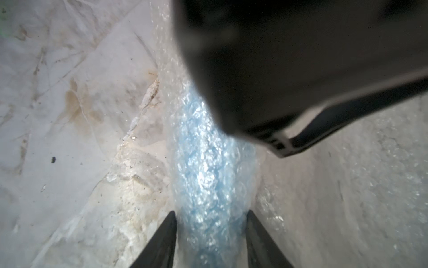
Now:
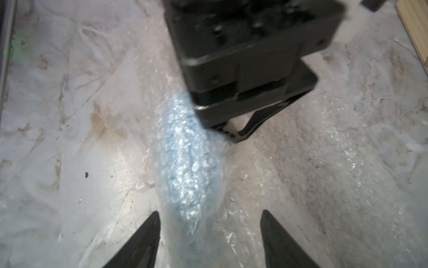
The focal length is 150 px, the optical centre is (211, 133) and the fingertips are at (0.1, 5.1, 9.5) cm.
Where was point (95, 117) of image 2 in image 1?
[71, 95]
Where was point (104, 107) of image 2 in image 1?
[82, 85]
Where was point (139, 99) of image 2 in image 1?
[121, 78]
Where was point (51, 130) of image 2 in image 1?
[21, 107]
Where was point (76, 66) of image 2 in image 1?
[57, 38]
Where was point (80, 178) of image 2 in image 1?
[46, 163]
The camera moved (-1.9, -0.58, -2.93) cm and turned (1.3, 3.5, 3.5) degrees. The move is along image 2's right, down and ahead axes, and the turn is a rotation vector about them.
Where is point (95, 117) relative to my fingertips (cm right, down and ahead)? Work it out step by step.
Same point in image 1: (71, 95)
Lens distortion: small
Without the rotation = (71, 95) rotated by (-1.3, -3.5, -3.5) degrees = (51, 106)
Disparity in x = 51 − 95 = -44 px
Pixels from centre = 51 − 211 = -160 px
Depth = (focal length × move right − pixels from centre × move ahead) / disparity = (150 × (-1.9) − (-160) × (-2.93)) / (-44) = (-285 − 468.8) / (-44) = -753.8 / (-44) = 17.1 cm
Right of the camera = (x − centre x) × depth / focal length = (95 − 211) × 17.1 / 150 = -13.2 cm
Down from the camera = (y − centre y) × depth / focal length = (117 − 133) × 17.1 / 150 = -1.8 cm
From the fingertips = (right, down, depth) − fingertips = (-13.2, -1.8, 17.1) − (0.1, 5.1, 9.5) = (-13.3, -6.9, 7.6) cm
Is that point where the fingertips would close? no
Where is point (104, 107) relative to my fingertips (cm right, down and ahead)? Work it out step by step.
Same point in image 1: (82, 85)
Lens distortion: small
Without the rotation = (82, 85) rotated by (-1.3, -3.5, -3.5) degrees = (63, 95)
Disparity in x = 63 − 104 = -41 px
Pixels from centre = 63 − 211 = -148 px
Depth = (focal length × move right − pixels from centre × move ahead) / disparity = (150 × (-1.9) − (-148) × (-2.93)) / (-41) = (-285 − 433.64) / (-41) = -718.64 / (-41) = 17.5 cm
Right of the camera ≈ -12.5 cm
Down from the camera ≈ -2.8 cm
From the fingertips = (right, down, depth) − fingertips = (-12.5, -2.8, 17.5) − (0.1, 5.1, 9.5) = (-12.6, -7.9, 8.0) cm
Is that point where the fingertips would close? no
